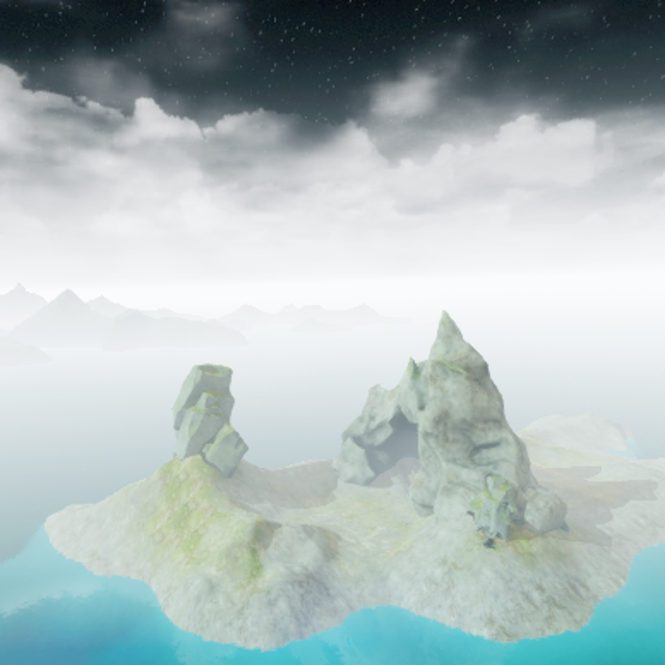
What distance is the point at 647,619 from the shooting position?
216 ft

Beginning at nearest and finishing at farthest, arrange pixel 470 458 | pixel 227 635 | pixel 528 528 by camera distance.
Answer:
pixel 227 635
pixel 528 528
pixel 470 458

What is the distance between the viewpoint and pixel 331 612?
6354 centimetres

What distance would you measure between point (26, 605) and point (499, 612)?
60662mm

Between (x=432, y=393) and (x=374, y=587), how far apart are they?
27667mm

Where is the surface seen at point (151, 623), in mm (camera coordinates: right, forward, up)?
(-22352, 64792, -35890)

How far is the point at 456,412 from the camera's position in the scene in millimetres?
80502

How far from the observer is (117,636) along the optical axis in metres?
65.2

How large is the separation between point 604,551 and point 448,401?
28.3 meters

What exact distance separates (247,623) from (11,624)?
111 ft

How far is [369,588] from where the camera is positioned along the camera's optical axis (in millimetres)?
68097

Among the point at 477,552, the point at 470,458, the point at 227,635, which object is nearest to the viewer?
the point at 227,635

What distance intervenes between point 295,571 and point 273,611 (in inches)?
234

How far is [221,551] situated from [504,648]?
111 feet

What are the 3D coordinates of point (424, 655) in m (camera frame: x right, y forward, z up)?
(9.86, 61.06, -36.07)

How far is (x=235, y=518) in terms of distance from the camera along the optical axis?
73110 mm

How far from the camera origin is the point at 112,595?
70082mm

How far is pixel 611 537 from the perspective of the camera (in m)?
81.6

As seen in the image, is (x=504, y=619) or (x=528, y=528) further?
(x=528, y=528)

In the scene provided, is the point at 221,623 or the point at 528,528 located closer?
the point at 221,623

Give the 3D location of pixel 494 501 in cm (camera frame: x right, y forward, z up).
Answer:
(2032, 7169, -2194)

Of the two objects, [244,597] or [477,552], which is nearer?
[244,597]

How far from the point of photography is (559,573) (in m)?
68.9
